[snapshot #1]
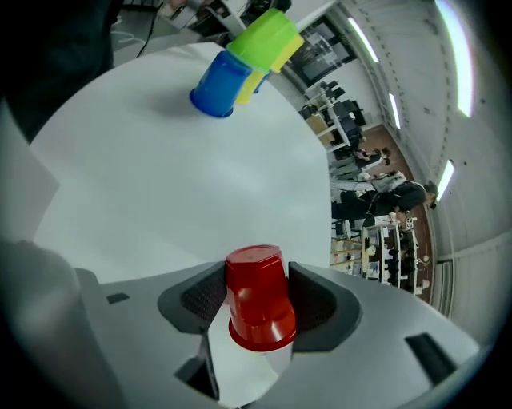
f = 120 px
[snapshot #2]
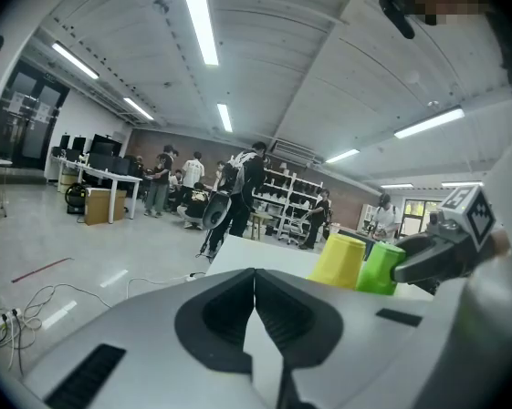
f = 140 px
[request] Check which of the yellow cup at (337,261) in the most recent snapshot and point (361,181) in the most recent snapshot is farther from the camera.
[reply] point (361,181) in the most recent snapshot
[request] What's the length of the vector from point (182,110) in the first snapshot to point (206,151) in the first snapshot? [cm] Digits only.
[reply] 7.1
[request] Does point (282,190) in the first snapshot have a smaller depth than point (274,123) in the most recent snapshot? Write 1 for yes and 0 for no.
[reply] 1
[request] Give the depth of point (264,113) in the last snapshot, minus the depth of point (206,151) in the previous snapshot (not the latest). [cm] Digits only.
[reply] 273.0
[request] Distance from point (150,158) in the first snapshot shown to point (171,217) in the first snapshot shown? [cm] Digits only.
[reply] 6.4
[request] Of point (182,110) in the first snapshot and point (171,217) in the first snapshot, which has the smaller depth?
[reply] point (171,217) in the first snapshot
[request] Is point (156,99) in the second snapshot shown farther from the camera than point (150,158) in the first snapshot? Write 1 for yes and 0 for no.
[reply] 1
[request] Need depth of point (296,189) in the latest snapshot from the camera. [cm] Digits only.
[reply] 419.0
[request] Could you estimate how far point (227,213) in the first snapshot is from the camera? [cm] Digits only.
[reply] 14.0
